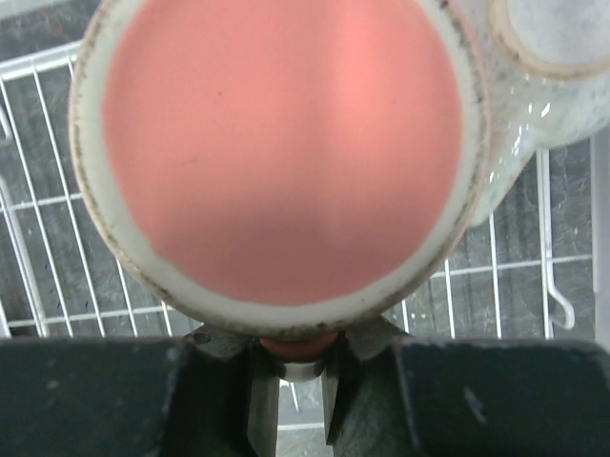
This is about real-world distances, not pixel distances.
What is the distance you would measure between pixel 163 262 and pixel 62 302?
0.314 m

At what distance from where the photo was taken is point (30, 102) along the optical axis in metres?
0.285

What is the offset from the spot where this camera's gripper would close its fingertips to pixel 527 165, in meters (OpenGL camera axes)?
(0.148, 0.059, -0.093)

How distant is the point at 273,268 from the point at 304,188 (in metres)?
0.016

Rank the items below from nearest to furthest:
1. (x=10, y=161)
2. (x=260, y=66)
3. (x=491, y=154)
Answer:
(x=260, y=66)
(x=491, y=154)
(x=10, y=161)

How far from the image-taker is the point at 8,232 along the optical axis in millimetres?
311

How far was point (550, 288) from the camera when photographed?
10.05 inches

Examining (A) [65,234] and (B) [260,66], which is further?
(A) [65,234]

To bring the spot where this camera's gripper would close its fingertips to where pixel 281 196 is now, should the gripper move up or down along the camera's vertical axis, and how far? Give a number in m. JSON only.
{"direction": "up", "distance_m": 0.023}

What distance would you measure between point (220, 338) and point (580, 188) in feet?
0.860

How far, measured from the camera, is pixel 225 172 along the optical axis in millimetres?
67

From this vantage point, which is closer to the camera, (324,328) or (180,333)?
(324,328)

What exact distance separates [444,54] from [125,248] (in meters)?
0.069

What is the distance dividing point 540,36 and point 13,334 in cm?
42.4

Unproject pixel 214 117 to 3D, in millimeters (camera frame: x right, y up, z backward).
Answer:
(-16, 20, -66)

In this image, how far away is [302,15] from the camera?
65 mm

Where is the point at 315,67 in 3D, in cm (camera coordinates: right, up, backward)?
(0.2, 2.9, -6.6)

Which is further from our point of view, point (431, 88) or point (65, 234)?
point (65, 234)

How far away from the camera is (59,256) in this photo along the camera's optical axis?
1.010ft

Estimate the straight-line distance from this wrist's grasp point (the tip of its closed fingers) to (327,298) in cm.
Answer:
8.1

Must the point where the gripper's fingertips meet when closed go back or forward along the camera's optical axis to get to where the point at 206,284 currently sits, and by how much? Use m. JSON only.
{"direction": "back", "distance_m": 0.081}

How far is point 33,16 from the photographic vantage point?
271mm

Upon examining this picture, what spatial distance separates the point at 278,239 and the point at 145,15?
0.151ft

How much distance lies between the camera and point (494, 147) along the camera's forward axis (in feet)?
0.435

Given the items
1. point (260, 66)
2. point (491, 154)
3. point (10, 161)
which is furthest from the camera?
point (10, 161)

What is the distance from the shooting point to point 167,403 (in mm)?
31

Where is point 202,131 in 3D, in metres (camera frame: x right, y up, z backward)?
(-0.018, 0.017, -0.066)
